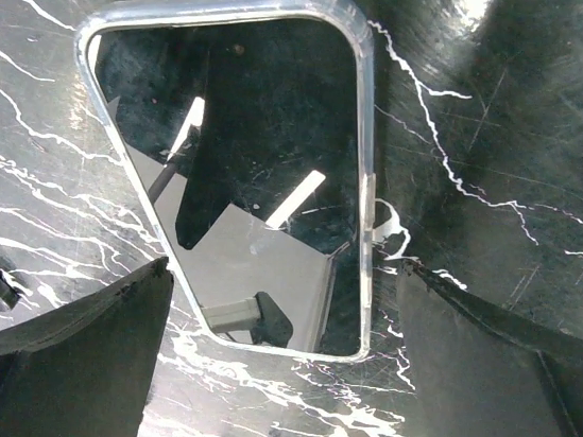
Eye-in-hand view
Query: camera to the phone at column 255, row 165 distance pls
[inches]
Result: Roughly 5.0 in.
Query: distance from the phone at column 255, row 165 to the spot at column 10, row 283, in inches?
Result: Roughly 7.0 in.
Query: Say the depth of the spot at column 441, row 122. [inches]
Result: Roughly 4.3 in.
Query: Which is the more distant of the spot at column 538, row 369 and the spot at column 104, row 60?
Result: The spot at column 104, row 60.
